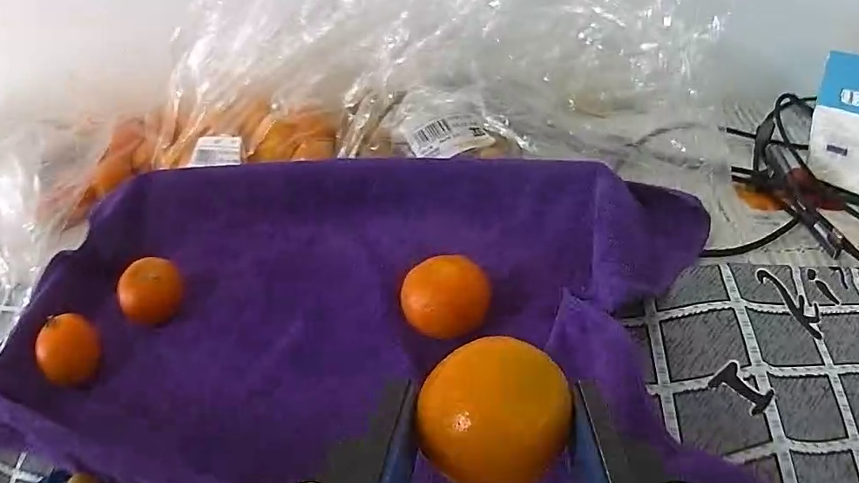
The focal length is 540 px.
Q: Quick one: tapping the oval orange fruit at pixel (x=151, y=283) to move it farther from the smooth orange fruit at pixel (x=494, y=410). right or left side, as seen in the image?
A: right
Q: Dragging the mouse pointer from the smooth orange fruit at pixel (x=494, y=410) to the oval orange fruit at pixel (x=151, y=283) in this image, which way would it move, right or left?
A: left
